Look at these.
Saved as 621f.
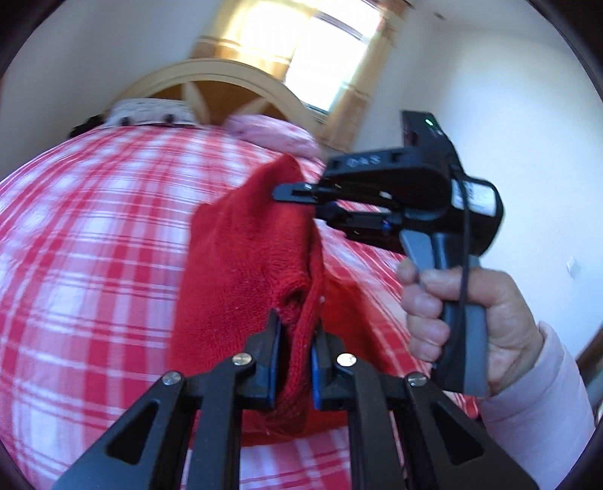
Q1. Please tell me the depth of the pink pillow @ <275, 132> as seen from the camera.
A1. 125.3 cm

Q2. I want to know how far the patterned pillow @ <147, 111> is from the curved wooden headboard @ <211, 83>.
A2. 61.1 cm

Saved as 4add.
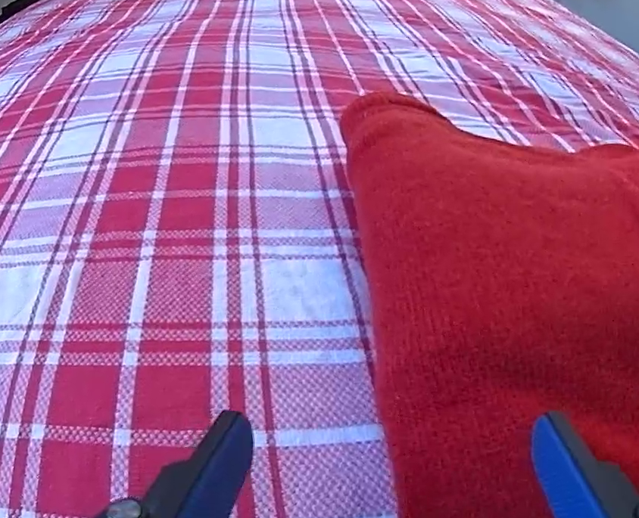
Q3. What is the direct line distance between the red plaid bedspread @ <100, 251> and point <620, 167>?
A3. 30.3 cm

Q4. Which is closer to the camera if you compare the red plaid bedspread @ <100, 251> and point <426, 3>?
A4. the red plaid bedspread @ <100, 251>

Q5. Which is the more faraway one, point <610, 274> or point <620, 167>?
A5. point <620, 167>

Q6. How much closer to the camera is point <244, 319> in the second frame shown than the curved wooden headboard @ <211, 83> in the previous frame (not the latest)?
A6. 103.7 cm

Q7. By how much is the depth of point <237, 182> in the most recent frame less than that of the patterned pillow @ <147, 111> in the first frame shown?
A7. 60.7 cm

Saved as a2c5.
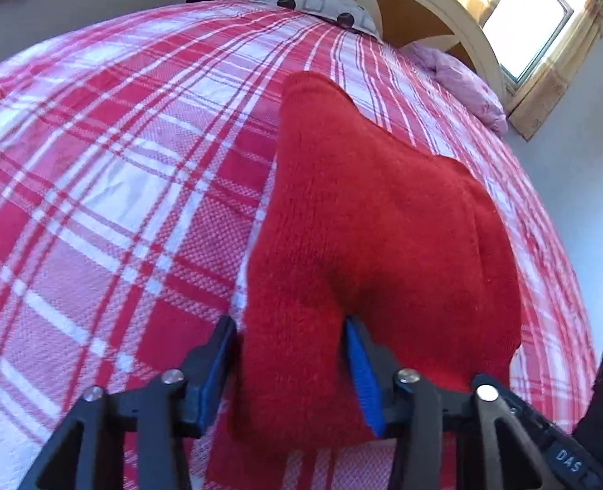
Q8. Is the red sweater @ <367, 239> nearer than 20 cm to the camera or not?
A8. yes

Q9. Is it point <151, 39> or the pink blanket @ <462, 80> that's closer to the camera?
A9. point <151, 39>

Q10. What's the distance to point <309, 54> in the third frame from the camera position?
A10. 42.2 cm

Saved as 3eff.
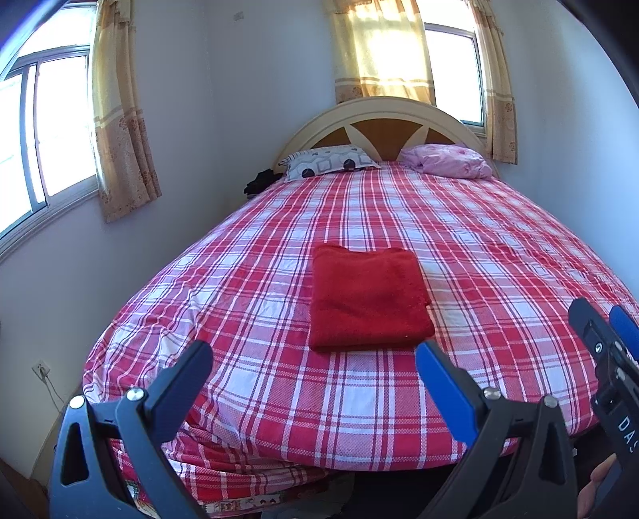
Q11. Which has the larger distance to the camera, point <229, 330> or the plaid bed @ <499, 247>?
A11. the plaid bed @ <499, 247>

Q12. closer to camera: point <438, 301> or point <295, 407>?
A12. point <295, 407>

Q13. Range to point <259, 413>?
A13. 27.6 cm

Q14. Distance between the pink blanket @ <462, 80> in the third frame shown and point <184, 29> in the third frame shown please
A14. 121.0 cm

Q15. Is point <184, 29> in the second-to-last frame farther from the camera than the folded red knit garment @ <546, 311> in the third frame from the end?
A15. yes

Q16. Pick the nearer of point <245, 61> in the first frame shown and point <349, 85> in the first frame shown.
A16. point <245, 61> in the first frame shown

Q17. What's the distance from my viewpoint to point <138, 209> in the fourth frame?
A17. 113.6 cm

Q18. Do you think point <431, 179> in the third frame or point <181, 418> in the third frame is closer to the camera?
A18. point <181, 418> in the third frame

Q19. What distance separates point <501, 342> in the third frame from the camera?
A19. 13.3 cm

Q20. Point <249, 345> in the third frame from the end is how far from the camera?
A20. 20.2 cm

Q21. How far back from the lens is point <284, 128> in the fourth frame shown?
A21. 180.0 cm

